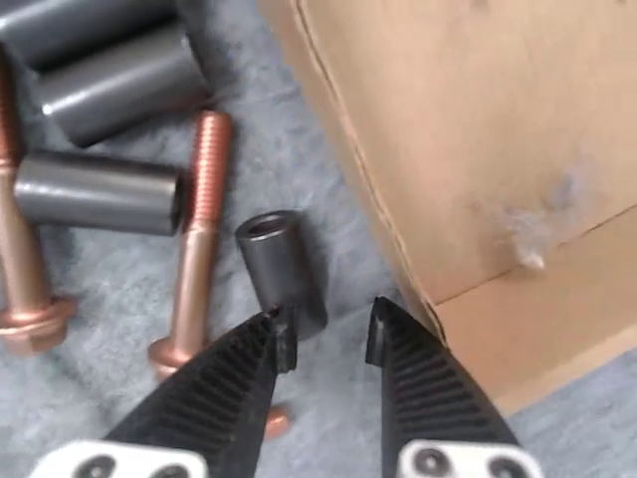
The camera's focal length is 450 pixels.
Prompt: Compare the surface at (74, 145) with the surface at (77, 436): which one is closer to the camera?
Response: I'd say the surface at (74, 145).

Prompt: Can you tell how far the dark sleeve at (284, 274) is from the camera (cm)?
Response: 12.8 centimeters from the camera.

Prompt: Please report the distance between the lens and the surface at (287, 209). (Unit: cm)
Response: It's roughly 13.6 centimeters from the lens.

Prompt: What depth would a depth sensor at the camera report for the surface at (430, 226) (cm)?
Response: Its depth is about 14.6 centimeters.

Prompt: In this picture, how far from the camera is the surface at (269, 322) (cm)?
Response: About 11.6 centimeters.

